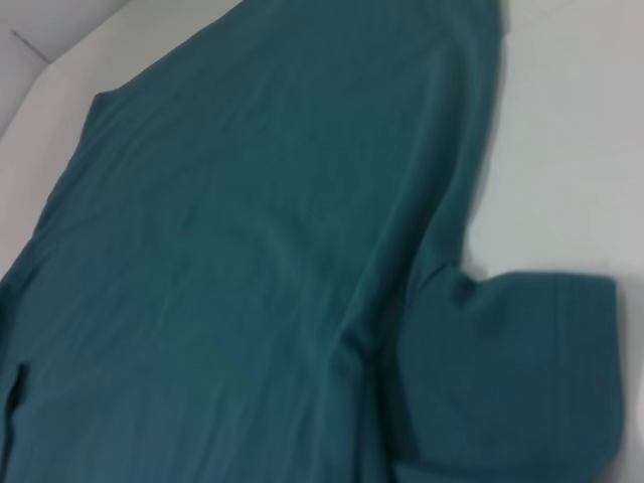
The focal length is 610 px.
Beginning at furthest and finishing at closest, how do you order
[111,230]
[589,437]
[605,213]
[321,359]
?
[111,230], [321,359], [605,213], [589,437]

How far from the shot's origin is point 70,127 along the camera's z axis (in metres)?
0.814

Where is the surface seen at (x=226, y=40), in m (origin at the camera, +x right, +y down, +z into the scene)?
(-0.103, -0.208, 0.628)

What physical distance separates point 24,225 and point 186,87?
0.258 m

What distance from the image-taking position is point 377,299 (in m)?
0.291

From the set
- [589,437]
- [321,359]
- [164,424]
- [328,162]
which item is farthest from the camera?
[328,162]

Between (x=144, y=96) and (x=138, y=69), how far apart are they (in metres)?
0.109

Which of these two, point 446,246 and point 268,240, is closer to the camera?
point 446,246

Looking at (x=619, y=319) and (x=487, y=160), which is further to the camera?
(x=487, y=160)

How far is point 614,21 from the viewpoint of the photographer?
12.39 inches

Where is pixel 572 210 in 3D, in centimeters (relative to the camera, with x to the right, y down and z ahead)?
(10.6, -1.4, 26.5)

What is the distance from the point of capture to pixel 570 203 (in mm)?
267

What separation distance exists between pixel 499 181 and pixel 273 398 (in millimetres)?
153

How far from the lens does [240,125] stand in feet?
1.647

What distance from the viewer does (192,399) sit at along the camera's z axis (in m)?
0.338

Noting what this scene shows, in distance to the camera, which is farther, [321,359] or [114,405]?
[114,405]

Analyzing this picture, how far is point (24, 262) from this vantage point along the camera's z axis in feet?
2.006

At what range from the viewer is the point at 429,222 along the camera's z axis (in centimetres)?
30.0

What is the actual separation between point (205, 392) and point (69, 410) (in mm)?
134

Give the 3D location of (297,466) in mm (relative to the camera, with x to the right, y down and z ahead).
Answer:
(-13, 96, 266)

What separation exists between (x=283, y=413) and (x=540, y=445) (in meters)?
0.121

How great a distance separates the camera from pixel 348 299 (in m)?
0.305

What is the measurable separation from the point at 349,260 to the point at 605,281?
128 millimetres
